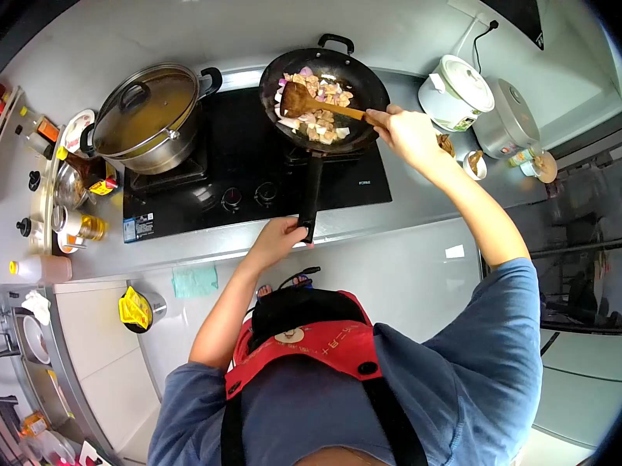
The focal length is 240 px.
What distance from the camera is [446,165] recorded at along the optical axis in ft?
0.985

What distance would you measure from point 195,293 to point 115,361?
81.9cm

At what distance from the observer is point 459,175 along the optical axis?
29.5cm

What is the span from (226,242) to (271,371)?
15.55 inches

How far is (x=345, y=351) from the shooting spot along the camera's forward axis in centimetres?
29.9

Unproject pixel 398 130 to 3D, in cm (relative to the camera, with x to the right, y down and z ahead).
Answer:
(13.2, -15.2, 31.7)

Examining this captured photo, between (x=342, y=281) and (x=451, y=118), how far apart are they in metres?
1.185

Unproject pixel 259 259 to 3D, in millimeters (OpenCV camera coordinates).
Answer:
(-79, 40, 361)

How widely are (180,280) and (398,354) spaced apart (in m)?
1.352

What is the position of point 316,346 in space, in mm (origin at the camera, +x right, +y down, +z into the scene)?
(10, 167, 326)

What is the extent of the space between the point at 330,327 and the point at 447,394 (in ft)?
0.726

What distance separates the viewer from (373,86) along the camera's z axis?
1.816 ft

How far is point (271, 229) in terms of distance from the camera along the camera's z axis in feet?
1.294

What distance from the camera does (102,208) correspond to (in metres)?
0.537

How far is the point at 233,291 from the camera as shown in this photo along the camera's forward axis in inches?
13.79

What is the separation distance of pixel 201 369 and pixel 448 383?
1.143 feet

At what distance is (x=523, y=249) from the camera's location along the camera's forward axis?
26.2 cm

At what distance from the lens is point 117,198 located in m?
0.546
